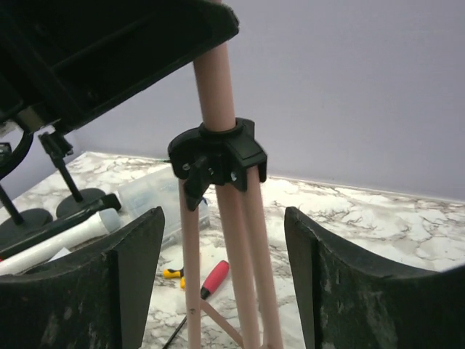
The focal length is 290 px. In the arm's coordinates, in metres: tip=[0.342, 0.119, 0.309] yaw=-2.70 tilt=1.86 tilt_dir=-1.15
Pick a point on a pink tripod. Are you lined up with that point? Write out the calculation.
Pink tripod: at (219, 153)
Going straight down, the gripper lands at: (245, 340)
Error right in the image ≈ 0.000 m
Error up in the image ≈ 0.024 m
Image right, in the arm's axes = (cos(yaw), sin(yaw)) = (cos(-2.70), sin(-2.70)) = (-0.904, -0.427)
Image up, in the arm's axes = (-sin(yaw), cos(yaw)) = (0.427, -0.904)
Move = error right · image right + error up · image up = 0.000 · (-0.904, -0.427) + 0.024 · (0.427, -0.904) = (0.010, -0.022) m
Target = tip + move = (0.342, 0.119) + (0.010, -0.022) = (0.352, 0.097) m
Distance to move = √(0.010² + (-0.022)²) = 0.024 m
Lined up (within 0.02 m)? 0.024 ≥ 0.02, so no
